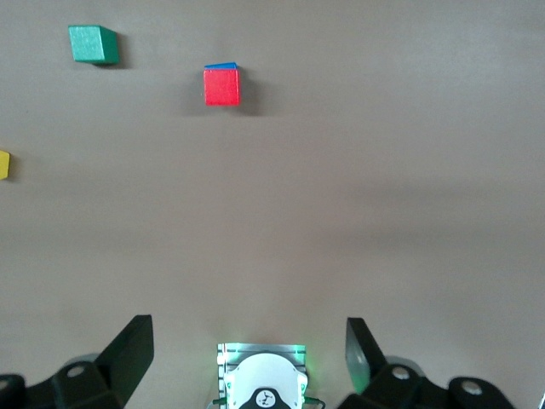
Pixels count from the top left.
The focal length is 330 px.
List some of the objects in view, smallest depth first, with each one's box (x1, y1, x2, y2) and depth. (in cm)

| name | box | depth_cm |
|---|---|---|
| red cube | [204, 69, 240, 106] | 49.2 |
| green cube | [68, 26, 119, 65] | 49.4 |
| blue block | [204, 61, 238, 70] | 50.1 |
| yellow cube | [0, 151, 10, 180] | 57.9 |

